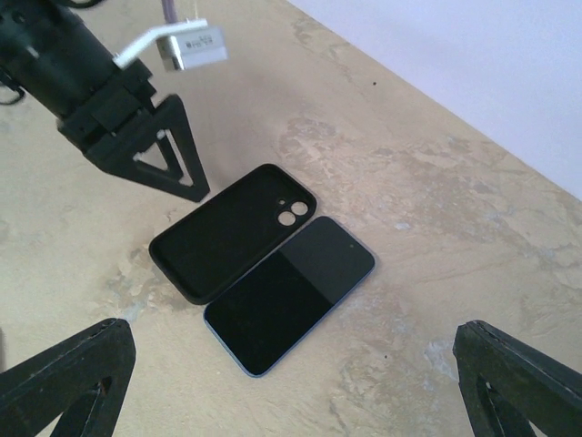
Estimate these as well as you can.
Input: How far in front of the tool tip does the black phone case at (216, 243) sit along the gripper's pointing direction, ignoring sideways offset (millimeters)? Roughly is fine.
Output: Something like 204 millimetres.
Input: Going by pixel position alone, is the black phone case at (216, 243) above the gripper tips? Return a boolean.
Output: True.
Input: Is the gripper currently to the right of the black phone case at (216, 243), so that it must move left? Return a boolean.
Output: true
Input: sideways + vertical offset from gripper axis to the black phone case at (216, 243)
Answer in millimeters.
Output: It's 70 millimetres left and 90 millimetres down in the gripper's frame.
